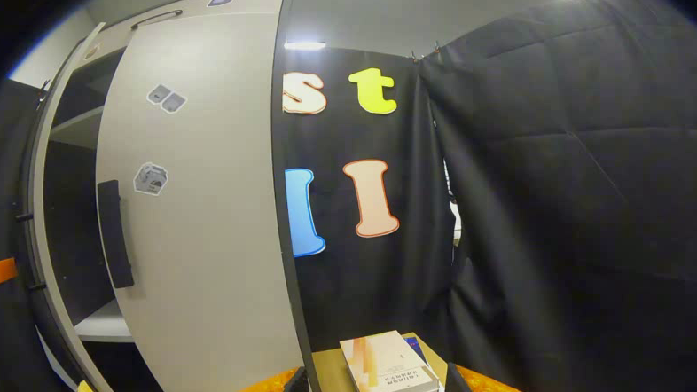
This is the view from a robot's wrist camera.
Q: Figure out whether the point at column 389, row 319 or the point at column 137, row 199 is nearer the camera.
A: The point at column 137, row 199
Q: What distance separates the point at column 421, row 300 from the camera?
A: 97.8 centimeters
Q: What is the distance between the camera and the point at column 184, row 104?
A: 33.4 centimeters
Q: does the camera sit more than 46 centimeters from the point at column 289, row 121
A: Yes
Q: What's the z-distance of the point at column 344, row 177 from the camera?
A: 97.4 centimeters
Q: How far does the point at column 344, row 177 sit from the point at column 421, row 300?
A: 59.9 centimeters
